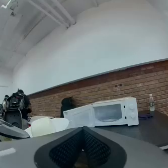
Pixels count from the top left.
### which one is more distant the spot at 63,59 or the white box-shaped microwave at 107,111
The spot at 63,59.

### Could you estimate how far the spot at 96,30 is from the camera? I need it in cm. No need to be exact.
~128 cm.

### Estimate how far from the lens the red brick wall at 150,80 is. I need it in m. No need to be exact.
~0.92 m.

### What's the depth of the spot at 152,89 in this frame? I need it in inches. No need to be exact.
~35 in.

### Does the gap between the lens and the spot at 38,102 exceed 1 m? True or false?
True.

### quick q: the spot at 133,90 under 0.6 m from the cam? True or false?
False.

